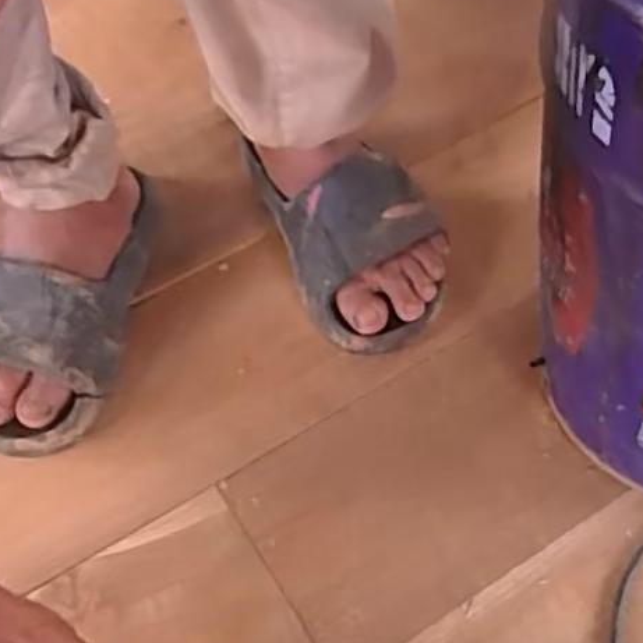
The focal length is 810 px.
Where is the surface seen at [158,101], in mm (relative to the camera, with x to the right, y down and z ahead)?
(-141, -192, 813)

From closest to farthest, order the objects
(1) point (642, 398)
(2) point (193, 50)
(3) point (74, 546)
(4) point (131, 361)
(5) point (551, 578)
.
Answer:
(1) point (642, 398) < (5) point (551, 578) < (3) point (74, 546) < (4) point (131, 361) < (2) point (193, 50)

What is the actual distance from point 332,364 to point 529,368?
0.151m

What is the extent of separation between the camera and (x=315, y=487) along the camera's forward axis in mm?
582

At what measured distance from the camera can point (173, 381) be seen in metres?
0.655

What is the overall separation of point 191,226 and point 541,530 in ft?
1.278

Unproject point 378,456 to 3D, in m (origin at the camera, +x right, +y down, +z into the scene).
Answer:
(0.042, 0.099, 0.587)

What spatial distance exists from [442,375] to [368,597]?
0.180 m

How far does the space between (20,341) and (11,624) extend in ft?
0.796

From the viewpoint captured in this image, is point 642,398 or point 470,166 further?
point 470,166

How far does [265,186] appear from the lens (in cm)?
69.8

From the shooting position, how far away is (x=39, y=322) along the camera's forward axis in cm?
61.5

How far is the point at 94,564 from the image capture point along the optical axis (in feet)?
1.866

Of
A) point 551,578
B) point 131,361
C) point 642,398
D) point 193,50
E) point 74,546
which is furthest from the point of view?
point 193,50

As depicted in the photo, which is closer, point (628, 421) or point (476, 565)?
point (628, 421)

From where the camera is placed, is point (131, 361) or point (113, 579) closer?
point (113, 579)

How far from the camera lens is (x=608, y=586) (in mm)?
504

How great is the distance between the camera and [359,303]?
625 millimetres

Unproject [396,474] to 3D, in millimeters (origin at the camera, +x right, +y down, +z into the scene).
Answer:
(54, 110, 576)

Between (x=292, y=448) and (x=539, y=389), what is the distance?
0.189 meters

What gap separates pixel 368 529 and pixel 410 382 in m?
0.121

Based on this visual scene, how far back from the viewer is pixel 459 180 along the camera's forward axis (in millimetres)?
727

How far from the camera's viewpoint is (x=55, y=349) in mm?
610
